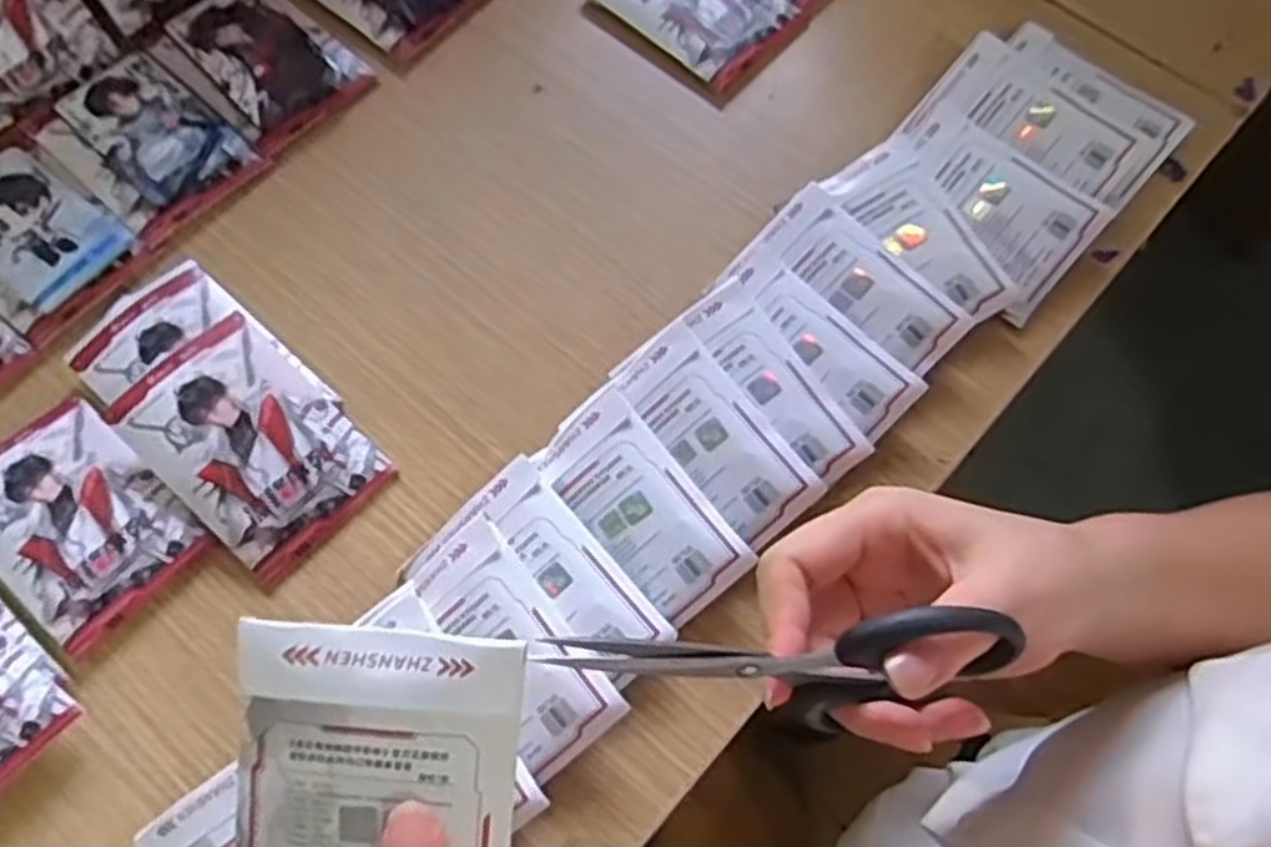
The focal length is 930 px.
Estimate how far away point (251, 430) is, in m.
0.400
